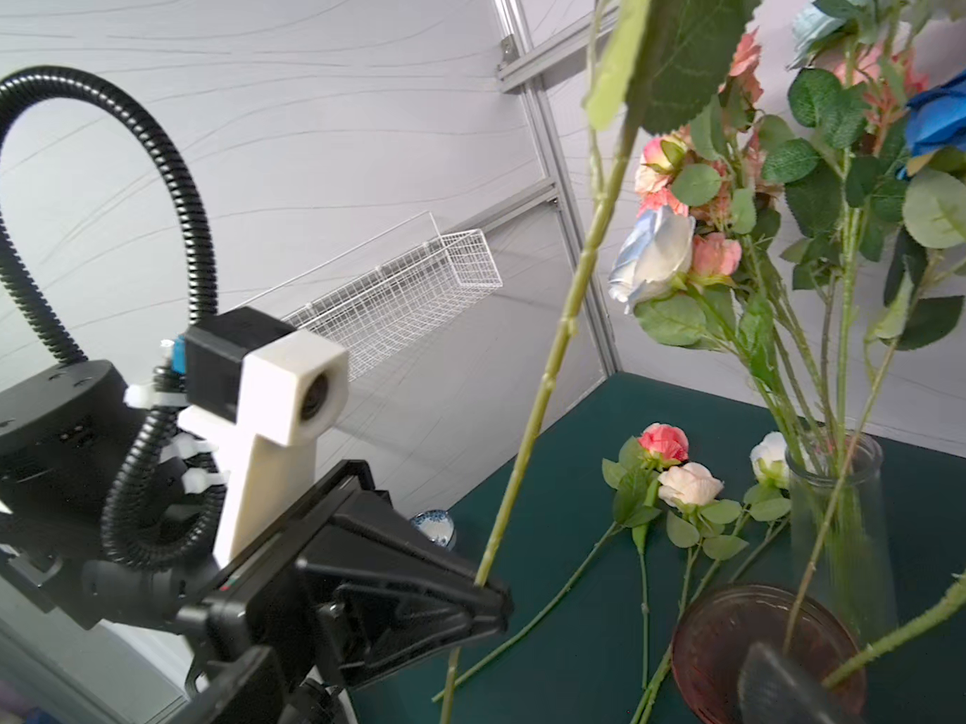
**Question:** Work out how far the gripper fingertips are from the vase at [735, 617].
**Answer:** 271mm.

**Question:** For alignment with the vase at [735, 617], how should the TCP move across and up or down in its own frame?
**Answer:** Right by 149mm, down by 163mm.

